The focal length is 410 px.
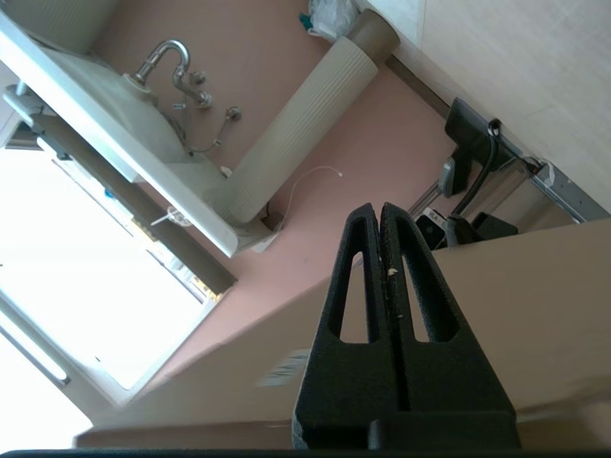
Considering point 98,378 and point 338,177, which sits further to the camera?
point 98,378

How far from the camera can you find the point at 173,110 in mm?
1801

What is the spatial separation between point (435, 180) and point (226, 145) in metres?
0.891

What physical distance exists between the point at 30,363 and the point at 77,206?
88.4cm

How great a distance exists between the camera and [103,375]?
2.257 metres

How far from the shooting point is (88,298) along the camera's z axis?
7.236 feet

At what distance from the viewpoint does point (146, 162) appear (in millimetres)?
1292

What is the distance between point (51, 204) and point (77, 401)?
1.018 meters

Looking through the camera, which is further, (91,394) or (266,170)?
(91,394)

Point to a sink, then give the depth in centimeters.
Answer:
(119, 126), 131.2 centimeters

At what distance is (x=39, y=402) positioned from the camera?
223.9 centimetres

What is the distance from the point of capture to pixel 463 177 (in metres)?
1.420

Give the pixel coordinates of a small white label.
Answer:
(282, 368)

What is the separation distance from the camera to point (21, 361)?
227.2cm

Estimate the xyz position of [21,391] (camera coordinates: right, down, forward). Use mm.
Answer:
(-1455, 838, 2236)

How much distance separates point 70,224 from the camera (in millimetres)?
2173

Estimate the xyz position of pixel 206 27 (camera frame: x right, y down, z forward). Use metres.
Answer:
(-0.401, -0.829, 1.718)

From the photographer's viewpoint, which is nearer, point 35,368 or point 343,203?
point 343,203

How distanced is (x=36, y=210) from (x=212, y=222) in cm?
146.0
